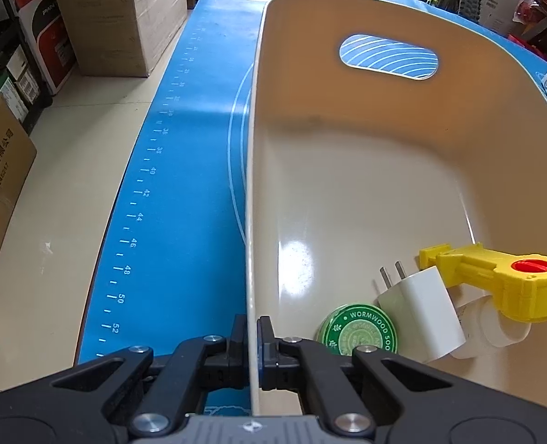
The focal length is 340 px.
1. Is the separation between the spot at pixel (511,31) and the camera under 80 cm?
no
2. Looking at this photo, what's the depth of the spot at pixel (539,130)? Answer in centimeters. Digits only.
18.6
3. What depth does the camera see the spot at pixel (289,383) at? Answer in centimeters. Digits only.
9.2
4. Tell me which of the spot at pixel (192,253) and the spot at pixel (390,338) sits nearer to the lens.
spot at pixel (390,338)
5. Kindly provide the distance between the spot at pixel (539,130) and the spot at pixel (523,378). Answer in centimeters. Digits only.
17.6
6. Less than 8.1 cm from the camera: is that where the spot at pixel (466,251) is?
no
7. If you stretched a string from the spot at pixel (289,383) straight to the spot at pixel (511,31), how long would it be? Answer in centimeters. Digits only.
163.8
8. 8 cm — is the spot at pixel (523,378) closer than that to the camera?
no
